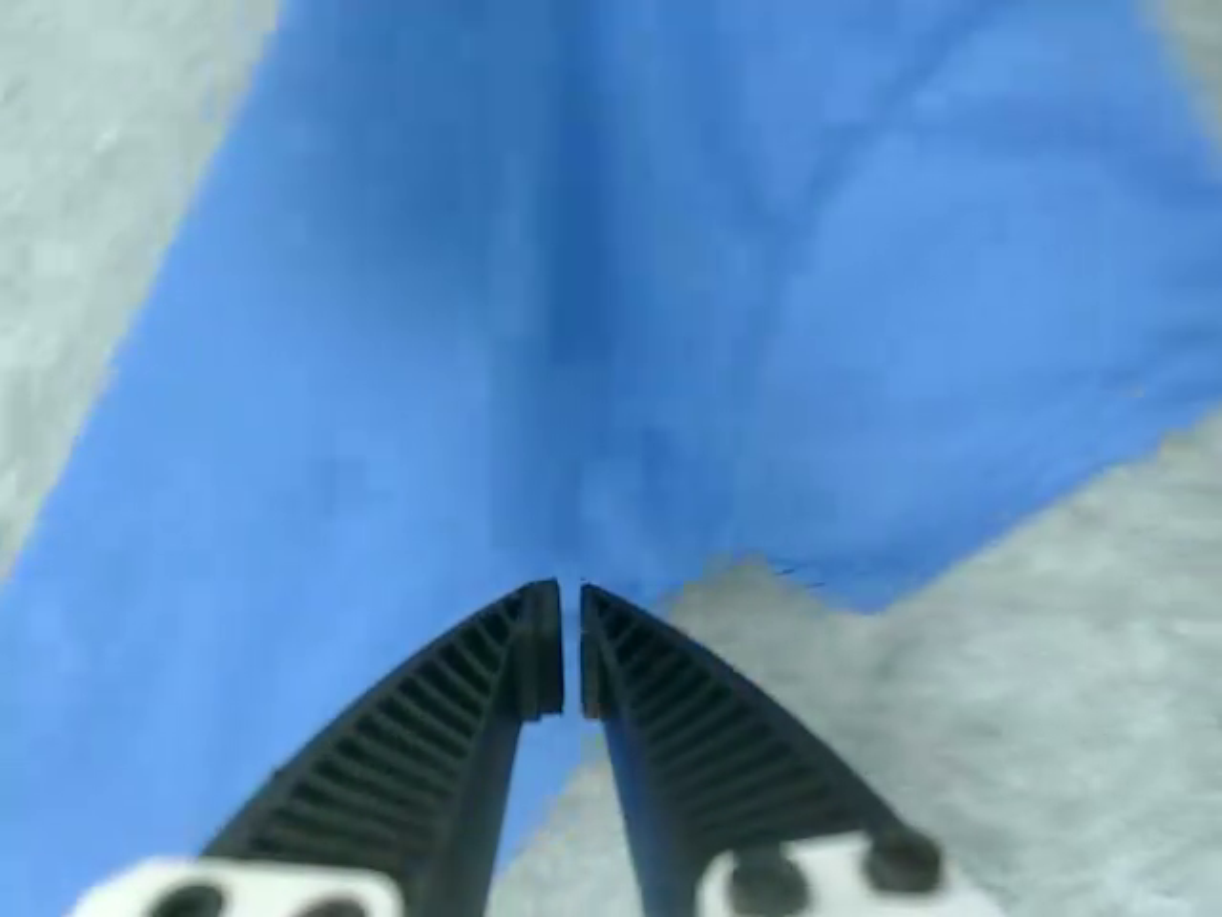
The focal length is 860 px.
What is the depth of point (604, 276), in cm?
19.5
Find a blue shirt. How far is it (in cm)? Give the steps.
Pixel: (764, 287)
Opposite edges: (71, 458), (1125, 458)
Apparent span = 1125 - 71 = 1054 px
Actual span: about 24.9 cm
Depth = focal length * actual span / apparent span = 860 * 24.9 / 1054 = 20.3 cm
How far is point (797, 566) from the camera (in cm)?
20.1
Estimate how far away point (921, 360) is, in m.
0.190
